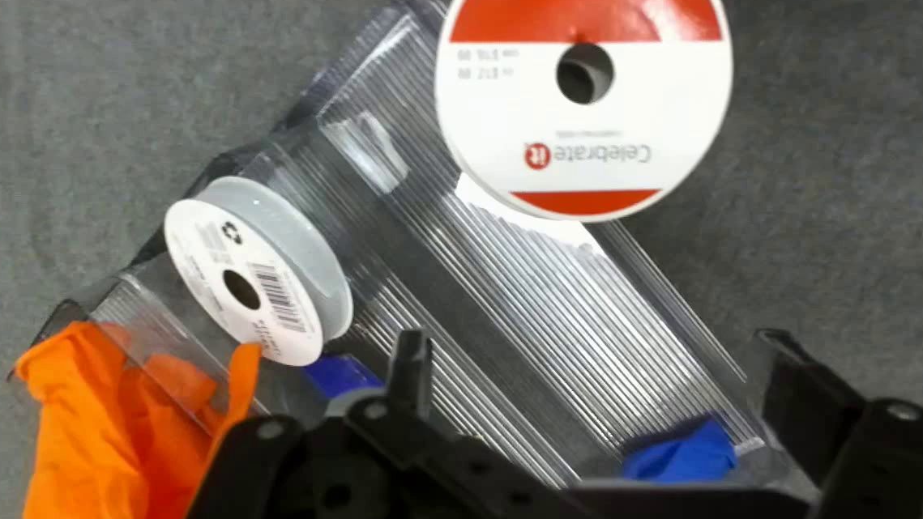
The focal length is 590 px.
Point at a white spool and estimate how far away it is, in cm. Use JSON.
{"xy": [252, 256], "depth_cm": 21.8}
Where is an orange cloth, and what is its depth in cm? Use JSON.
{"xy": [122, 453], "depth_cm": 20.8}
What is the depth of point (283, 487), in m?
0.096
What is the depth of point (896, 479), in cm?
9.1
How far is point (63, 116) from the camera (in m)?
0.321
